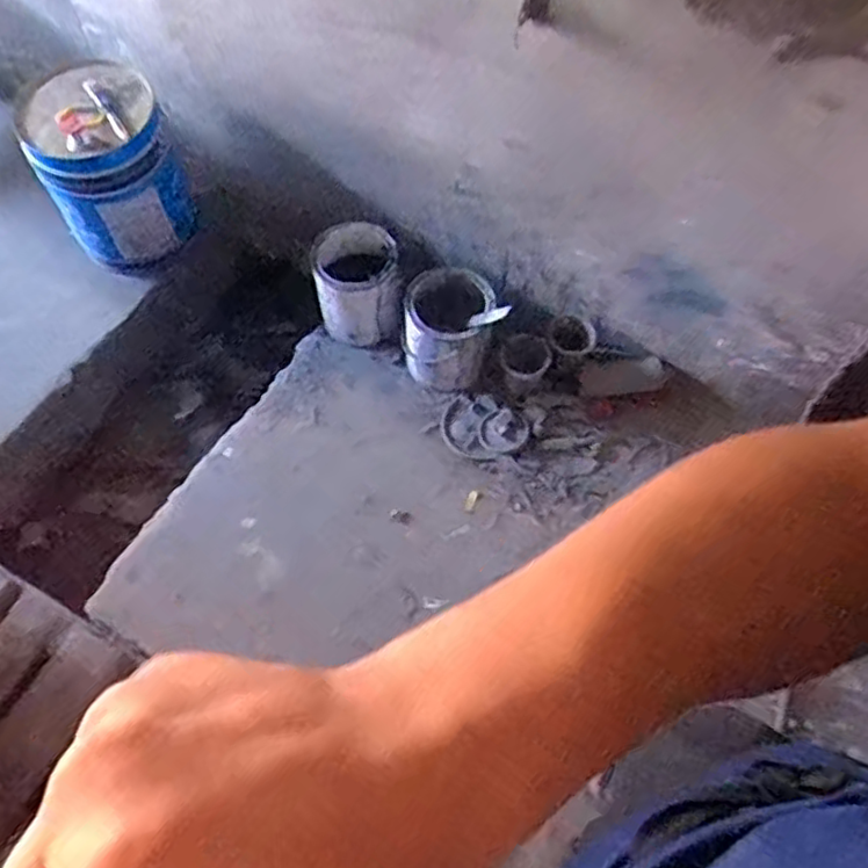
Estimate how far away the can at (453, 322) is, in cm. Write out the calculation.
Opposite edges: (453, 267), (453, 391)
True span ≈ 24.4 cm
Apparent span = 391 − 267 = 124 px
Focal length ≈ 770 px
Distance from the camera = focal length × true span ÷ apparent span = 770 × 24.4 ÷ 124 = 151.5 cm
